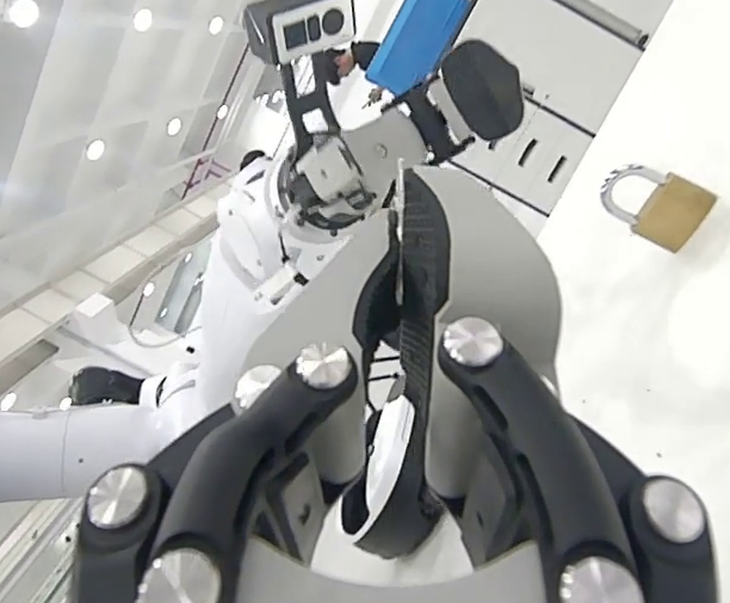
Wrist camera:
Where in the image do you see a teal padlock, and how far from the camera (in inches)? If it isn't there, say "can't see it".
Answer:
can't see it
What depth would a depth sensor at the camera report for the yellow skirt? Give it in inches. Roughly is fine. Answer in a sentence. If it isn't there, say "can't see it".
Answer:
can't see it
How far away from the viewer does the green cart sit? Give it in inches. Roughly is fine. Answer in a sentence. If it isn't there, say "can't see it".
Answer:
can't see it
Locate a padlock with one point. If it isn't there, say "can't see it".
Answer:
[673, 211]
